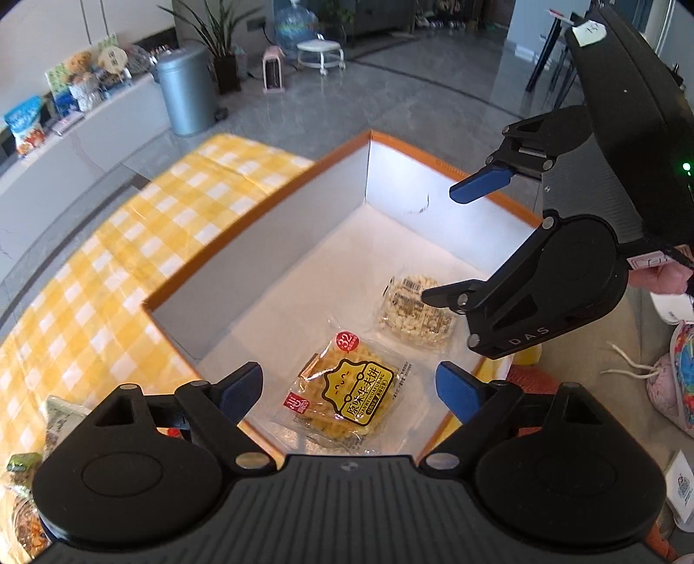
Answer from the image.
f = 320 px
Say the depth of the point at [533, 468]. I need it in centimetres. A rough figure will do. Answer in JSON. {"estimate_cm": 5}
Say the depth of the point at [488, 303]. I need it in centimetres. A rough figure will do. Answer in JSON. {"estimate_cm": 16}
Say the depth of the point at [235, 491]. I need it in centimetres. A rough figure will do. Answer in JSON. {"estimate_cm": 5}
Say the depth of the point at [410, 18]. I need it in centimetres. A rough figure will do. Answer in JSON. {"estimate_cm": 233}
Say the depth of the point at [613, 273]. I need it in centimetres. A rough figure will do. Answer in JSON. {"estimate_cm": 10}
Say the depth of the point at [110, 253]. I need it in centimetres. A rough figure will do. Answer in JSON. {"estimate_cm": 35}
